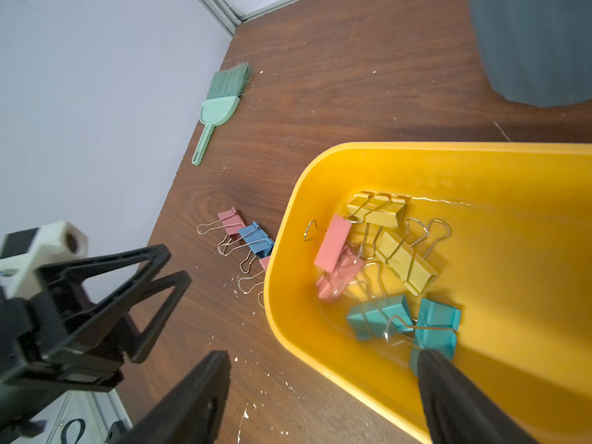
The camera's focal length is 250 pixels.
How far should the fingers shift up or down, in the wrist frame, to be in line with the grey-blue plant pot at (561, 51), in centimeters?
=> About 10.8 cm up.
The yellow clip at (376, 208): how far in front of the fingers, along the direction the hand points, in centimeters?
=> Approximately 15.7 cm.
In this picture, the pink clip at (339, 227) is left of the gripper or right?
=> Looks like right.
Give the lateral move that would center the gripper on the grey-blue plant pot. (Unit: centimeters)
=> 14.4 cm to the right, roughly.
Quick one: lateral offset from the jaws to the yellow clip at (376, 208), in centimeters?
=> 5.9 cm to the right, more or less.
If I'm looking through this camera, how far away is the grey-blue plant pot, in centimeters?
=> 14.5 cm from the camera.
